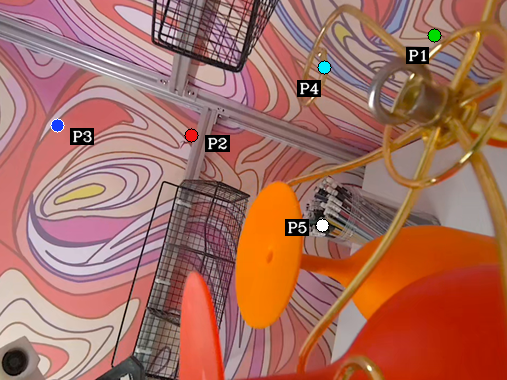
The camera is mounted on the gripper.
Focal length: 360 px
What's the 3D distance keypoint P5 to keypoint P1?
11.1 in.
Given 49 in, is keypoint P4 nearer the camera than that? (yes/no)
Yes.
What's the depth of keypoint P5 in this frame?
21.1 in.
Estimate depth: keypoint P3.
28.4 in.
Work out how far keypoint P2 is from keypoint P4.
12.7 in.
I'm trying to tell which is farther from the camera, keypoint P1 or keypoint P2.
Keypoint P2.
